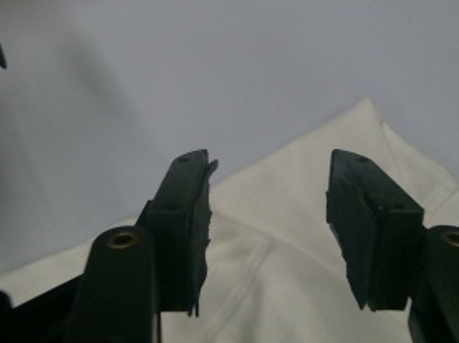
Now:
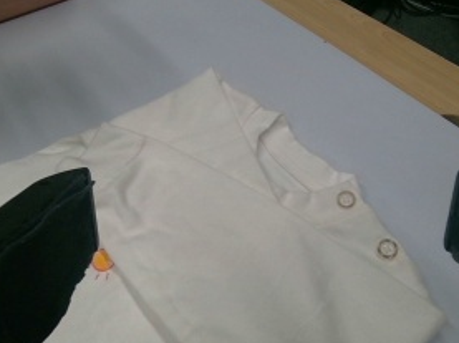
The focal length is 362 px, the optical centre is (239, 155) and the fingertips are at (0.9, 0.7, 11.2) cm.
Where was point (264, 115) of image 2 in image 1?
out of view
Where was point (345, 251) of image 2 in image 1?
out of view
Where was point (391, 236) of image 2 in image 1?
out of view
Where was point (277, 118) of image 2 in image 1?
out of view
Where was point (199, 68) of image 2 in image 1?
[346, 97]
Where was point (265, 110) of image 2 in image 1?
out of view
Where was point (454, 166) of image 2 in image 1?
out of view
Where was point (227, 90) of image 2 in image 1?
[394, 142]
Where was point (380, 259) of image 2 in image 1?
out of view
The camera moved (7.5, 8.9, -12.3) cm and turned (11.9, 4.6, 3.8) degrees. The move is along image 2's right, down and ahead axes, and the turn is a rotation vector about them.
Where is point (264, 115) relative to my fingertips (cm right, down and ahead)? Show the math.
In image 1: out of view, so can't triangulate
Depth by eye ≈ 29.6 cm
Right of the camera = (x - centre x) × depth / focal length = (264 - 239) × 29.6 / 362 = 2.0 cm
Down from the camera = (y - centre y) × depth / focal length = (115 - 155) × 29.6 / 362 = -3.3 cm
From the fingertips = (right, down, depth) - fingertips = (2.0, -3.3, 29.6) - (0.9, 0.7, 11.2) = (1.1, -4.0, 18.4) cm
Between the fingers? no
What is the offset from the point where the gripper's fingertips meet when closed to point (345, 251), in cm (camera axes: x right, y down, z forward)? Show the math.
In image 1: out of view, so can't triangulate
Depth by eye ≈ 22.6 cm
Right of the camera = (x - centre x) × depth / focal length = (345 - 239) × 22.6 / 362 = 6.6 cm
Down from the camera = (y - centre y) × depth / focal length = (251 - 155) × 22.6 / 362 = 6.0 cm
From the fingertips = (right, down, depth) - fingertips = (6.6, 6.0, 22.6) - (0.9, 0.7, 11.2) = (5.7, 5.3, 11.4) cm
Between the fingers? no
